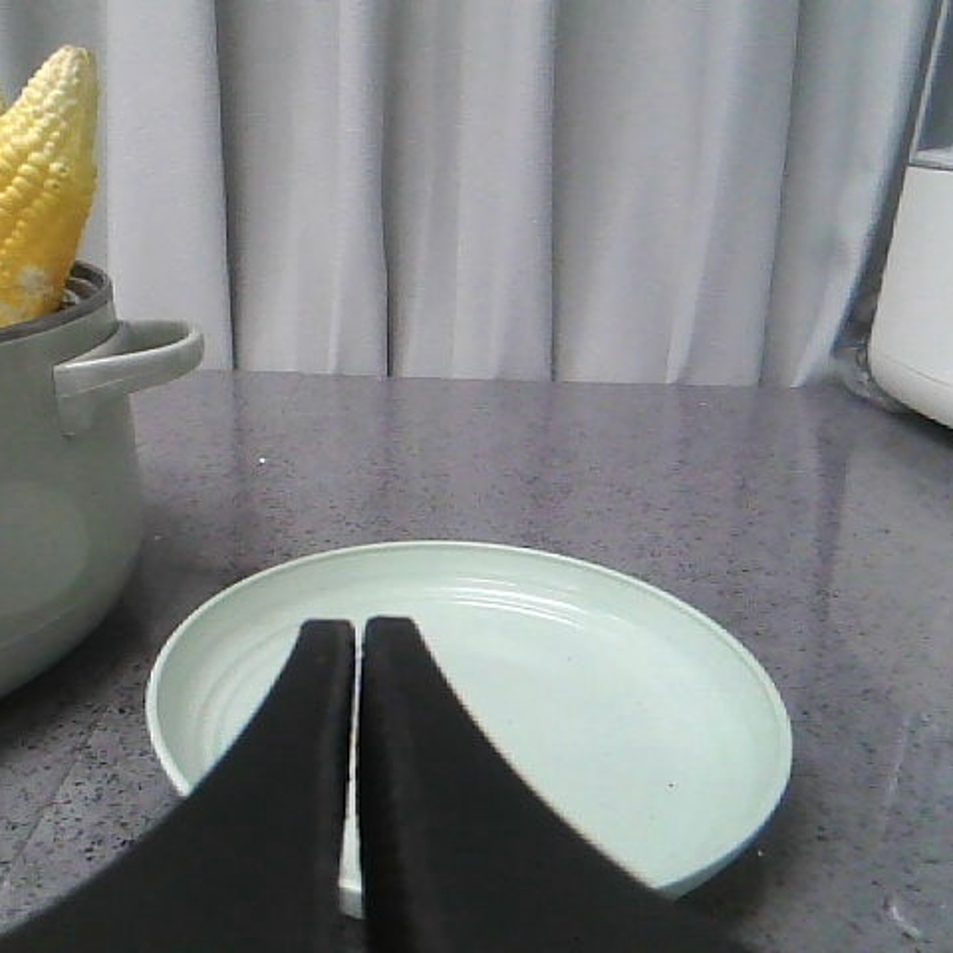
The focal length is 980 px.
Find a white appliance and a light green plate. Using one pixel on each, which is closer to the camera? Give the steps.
White appliance: pixel (932, 346), depth: about 60.5 cm
Light green plate: pixel (636, 715), depth: about 32.8 cm
Compare the depths: 32.8 < 60.5
Closer: light green plate
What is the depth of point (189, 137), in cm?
72.2
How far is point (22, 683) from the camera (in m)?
0.334
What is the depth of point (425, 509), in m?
0.521
